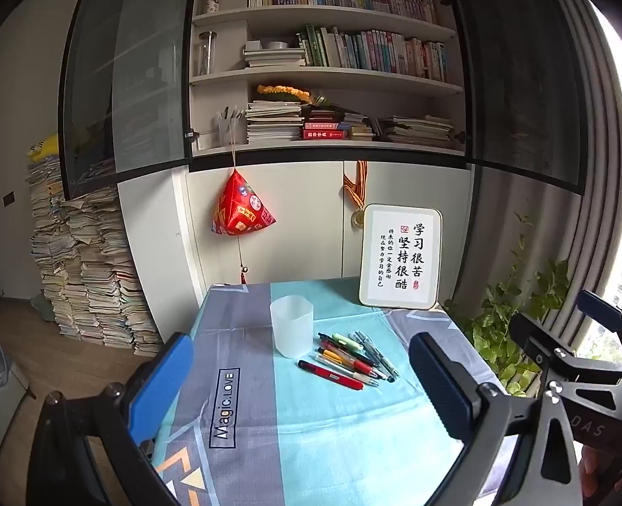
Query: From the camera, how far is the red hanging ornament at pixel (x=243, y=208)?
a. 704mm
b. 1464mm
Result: a
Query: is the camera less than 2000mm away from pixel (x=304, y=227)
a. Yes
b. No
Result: a
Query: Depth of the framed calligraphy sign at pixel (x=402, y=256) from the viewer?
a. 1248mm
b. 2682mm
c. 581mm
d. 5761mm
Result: c
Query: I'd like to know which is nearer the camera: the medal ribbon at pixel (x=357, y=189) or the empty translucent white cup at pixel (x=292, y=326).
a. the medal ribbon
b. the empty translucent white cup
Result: b
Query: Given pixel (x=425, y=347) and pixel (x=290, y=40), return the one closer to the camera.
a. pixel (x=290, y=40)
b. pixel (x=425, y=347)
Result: b
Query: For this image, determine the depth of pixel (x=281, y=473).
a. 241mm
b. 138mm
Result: a
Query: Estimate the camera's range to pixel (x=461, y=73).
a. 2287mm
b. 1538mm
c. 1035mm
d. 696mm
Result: d
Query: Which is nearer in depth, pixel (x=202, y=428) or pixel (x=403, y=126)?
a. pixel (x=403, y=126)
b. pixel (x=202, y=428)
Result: b
